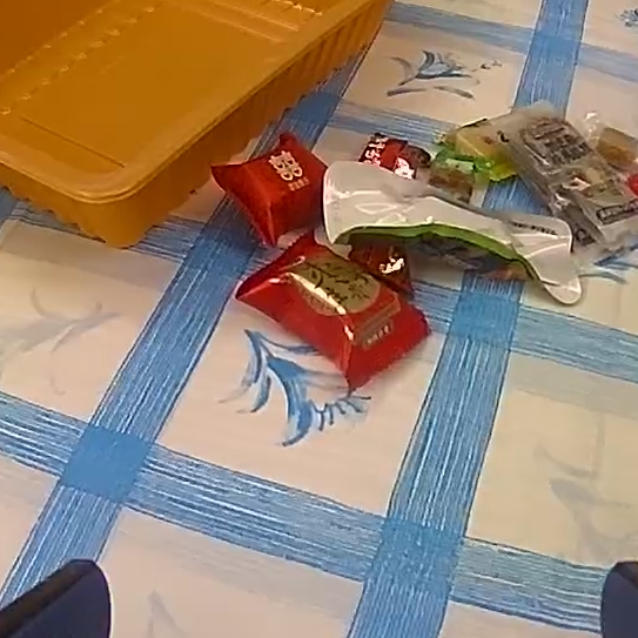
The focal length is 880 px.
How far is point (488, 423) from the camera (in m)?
0.335
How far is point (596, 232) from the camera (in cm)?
37.8
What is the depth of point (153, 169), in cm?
31.5
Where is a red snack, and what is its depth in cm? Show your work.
Location: (330, 302)
Opposite edges: (273, 258), (397, 359)
Apparent size = √((397 − 273)² + (359 − 258)²) = 160 px
Physical size ≈ 6.2 cm
Depth = focal length × physical size ÷ apparent size = 880 × 6.2 ÷ 160 = 34.1 cm
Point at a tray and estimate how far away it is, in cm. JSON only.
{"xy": [101, 58], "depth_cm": 46.9}
